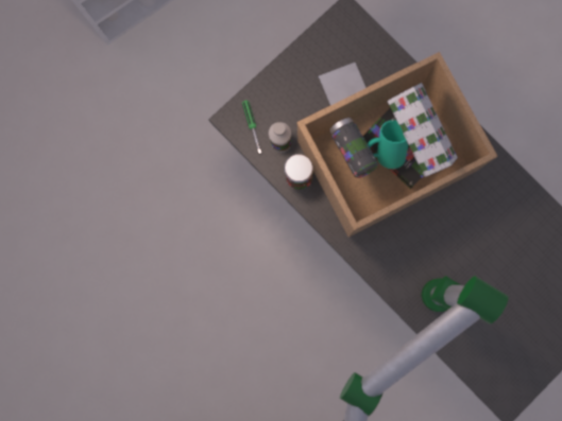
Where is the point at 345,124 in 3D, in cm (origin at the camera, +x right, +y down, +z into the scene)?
(16.2, -21.4, 137.1)

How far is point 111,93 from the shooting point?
237.5cm

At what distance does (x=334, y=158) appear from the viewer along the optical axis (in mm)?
1516

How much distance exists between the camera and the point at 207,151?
232.0cm

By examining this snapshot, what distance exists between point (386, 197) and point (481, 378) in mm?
550

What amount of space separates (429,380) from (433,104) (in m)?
1.17

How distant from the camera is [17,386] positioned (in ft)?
7.25

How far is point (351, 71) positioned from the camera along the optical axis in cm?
155.0

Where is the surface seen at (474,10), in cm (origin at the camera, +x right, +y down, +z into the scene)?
(83.2, -86.2, 236.3)

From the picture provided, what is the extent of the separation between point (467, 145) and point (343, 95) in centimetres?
36.7

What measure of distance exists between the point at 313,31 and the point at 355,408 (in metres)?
1.03

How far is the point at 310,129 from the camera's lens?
1.43 metres

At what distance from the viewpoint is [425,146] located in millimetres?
1311

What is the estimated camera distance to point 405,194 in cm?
149.2

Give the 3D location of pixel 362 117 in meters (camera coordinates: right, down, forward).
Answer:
(0.228, -0.259, 1.530)

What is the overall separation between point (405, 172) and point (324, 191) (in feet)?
0.73

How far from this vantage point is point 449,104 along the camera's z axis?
142.5 centimetres
